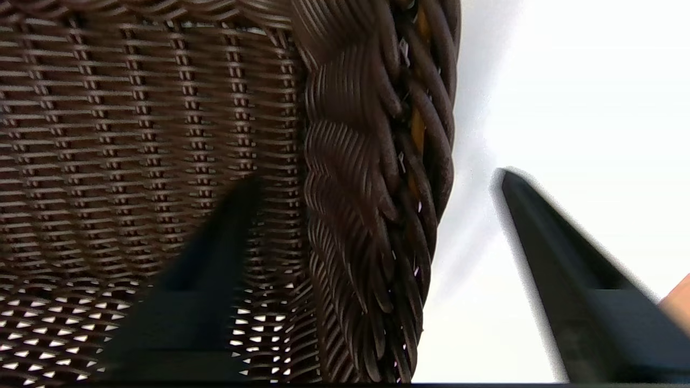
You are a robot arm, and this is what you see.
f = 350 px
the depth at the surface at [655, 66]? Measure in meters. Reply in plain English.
The camera is separated from the surface at [655, 66] by 0.182 m.
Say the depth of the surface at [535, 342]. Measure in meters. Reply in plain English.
The camera sees the surface at [535, 342] at a depth of 0.247 m.
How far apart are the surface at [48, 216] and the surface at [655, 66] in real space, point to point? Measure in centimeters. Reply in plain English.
distance from the surface at [48, 216] to the surface at [655, 66] is roughly 31.5 cm
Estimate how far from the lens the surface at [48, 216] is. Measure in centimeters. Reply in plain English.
The distance from the camera to the surface at [48, 216] is 16.5 cm.
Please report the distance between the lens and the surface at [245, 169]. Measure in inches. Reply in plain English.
In this image, the depth of the surface at [245, 169] is roughly 6.2 in.
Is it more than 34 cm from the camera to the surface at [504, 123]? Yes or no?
No
